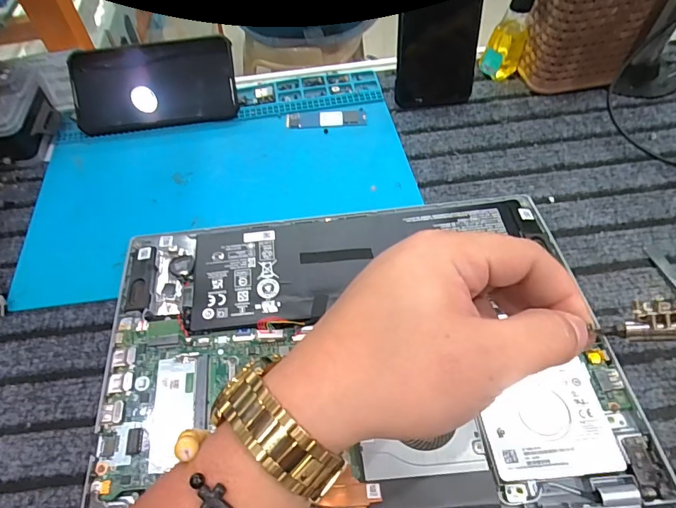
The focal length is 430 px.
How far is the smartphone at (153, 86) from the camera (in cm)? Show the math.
Edges: (72, 95), (234, 74)
True span parallel to the image plane ~ 16.5 cm
Span in the image = sqrt((234 - 72)**2 + (95 - 74)**2) = 163 px
Depth = focal length * true span / span in the image = 430 * 16.5 / 163 = 43.5 cm
